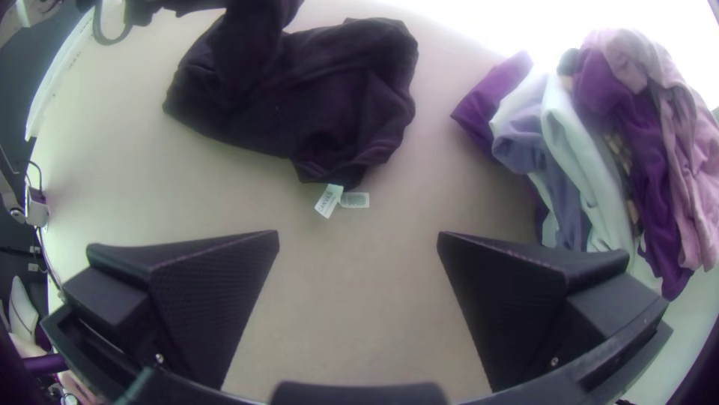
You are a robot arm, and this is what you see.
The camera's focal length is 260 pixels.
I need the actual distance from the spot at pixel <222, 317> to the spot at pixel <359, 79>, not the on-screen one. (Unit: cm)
Roughly 24.8 centimeters.
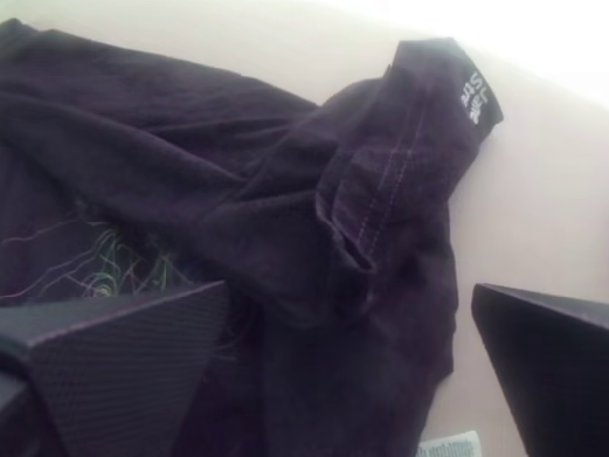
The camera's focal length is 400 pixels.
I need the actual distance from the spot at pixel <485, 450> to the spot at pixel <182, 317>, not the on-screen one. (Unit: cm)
Roughly 14.1 centimeters.
